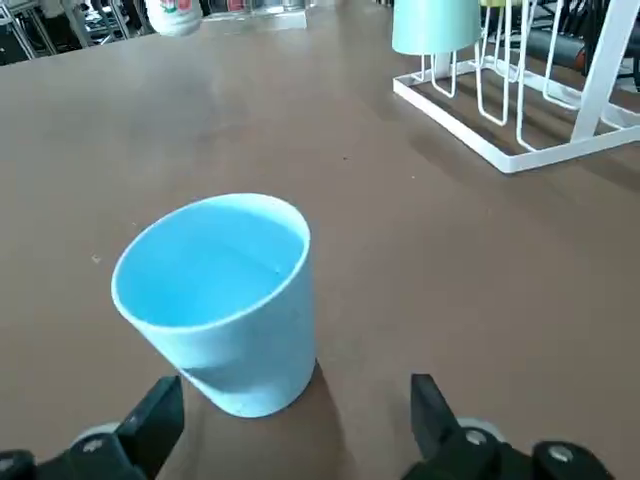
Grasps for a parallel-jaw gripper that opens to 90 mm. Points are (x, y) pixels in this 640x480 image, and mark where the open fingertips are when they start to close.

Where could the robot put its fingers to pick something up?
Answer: [[127, 346], [324, 258]]

